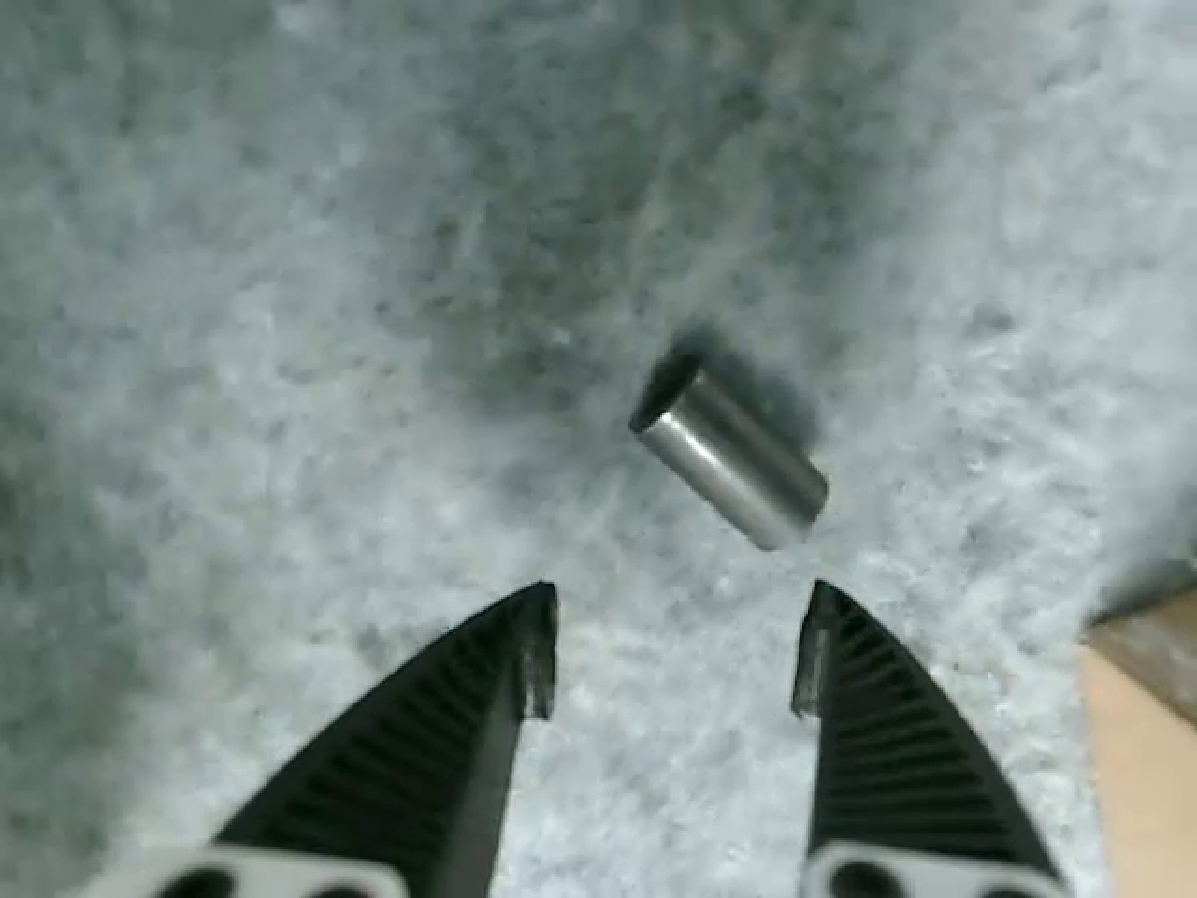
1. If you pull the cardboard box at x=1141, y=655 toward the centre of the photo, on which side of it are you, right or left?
Left
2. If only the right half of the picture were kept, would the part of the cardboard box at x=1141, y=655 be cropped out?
No
